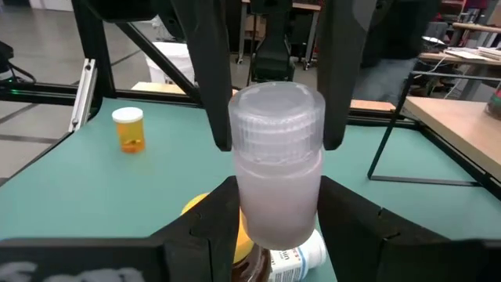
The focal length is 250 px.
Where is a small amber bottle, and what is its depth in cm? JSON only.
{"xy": [129, 129], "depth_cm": 40.3}
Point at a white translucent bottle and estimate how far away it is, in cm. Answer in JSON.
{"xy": [278, 157], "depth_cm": 7.9}
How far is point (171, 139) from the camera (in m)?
0.465
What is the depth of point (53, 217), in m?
0.299
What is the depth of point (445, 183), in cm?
42.4
